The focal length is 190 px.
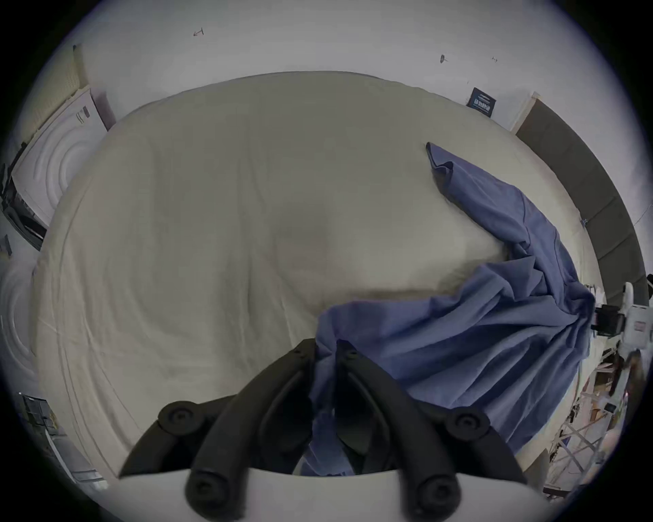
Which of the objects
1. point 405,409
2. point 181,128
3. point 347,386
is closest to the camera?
point 405,409

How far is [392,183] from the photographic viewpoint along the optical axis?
0.641ft

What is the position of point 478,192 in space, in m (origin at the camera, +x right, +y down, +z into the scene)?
(0.201, -0.092, 0.194)

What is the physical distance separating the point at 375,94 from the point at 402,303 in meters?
0.509

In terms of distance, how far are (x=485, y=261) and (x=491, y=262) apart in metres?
0.010

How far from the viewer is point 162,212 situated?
15.7cm

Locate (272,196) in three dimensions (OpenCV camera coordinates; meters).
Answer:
(-0.051, -0.062, 0.173)

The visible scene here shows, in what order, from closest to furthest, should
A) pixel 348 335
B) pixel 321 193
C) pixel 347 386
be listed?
pixel 347 386
pixel 348 335
pixel 321 193

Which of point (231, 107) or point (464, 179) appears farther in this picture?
point (231, 107)

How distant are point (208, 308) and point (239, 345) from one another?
3.7 centimetres

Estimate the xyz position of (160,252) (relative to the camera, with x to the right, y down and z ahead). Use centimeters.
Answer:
(-15.8, -0.9, 13.9)

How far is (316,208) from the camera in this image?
170mm

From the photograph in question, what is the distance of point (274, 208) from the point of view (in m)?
0.167

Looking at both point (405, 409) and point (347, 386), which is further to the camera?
point (347, 386)

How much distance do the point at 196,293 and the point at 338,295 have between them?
11.3cm

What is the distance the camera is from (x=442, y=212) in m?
0.183

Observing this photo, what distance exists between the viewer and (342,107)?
28.5cm

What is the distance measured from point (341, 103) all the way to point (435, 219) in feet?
0.999

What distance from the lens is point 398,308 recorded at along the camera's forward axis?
0.130 m

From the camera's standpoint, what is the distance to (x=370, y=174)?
0.198m

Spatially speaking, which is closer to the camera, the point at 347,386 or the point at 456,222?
the point at 347,386

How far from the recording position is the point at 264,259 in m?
0.146

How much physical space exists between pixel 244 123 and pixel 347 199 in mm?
229
